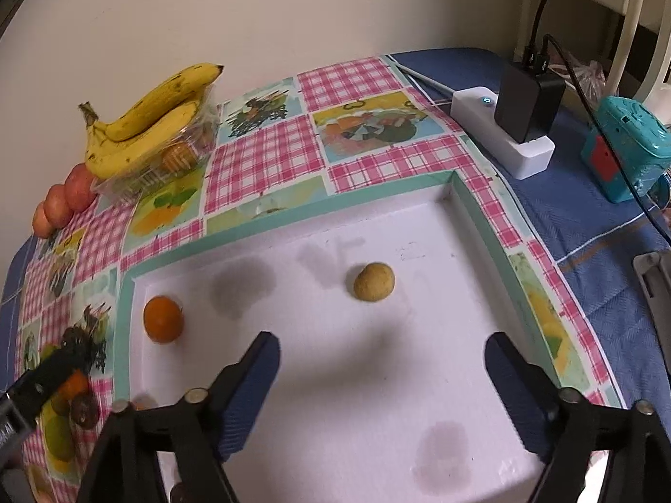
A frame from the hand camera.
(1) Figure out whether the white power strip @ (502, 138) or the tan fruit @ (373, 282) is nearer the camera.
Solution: the tan fruit
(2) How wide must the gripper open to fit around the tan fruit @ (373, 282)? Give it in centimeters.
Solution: approximately 2.5 centimeters
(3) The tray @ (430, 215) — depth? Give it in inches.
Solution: approximately 8.5 inches
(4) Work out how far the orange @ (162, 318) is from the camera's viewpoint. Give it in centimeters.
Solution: approximately 16.2 centimeters
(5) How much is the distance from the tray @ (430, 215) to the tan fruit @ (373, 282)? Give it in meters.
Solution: approximately 0.074 meters
